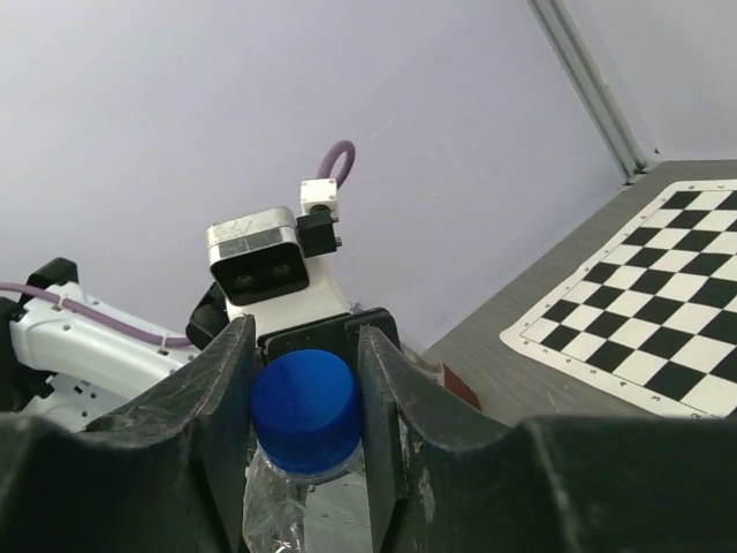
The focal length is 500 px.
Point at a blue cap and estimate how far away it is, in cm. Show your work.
Location: (305, 402)
Edges: (292, 353), (321, 471)
Size in pixels = sqrt((321 - 292)^2 + (471 - 353)^2) = 122 px
Actual size: about 3.2 cm
Depth = focal length * actual size / size in pixels = 500 * 3.2 / 122 = 13.1 cm
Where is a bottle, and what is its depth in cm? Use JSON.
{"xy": [305, 498], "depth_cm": 19.4}
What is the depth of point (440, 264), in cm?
81.0
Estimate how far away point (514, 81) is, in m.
0.77
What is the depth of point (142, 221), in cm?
73.0
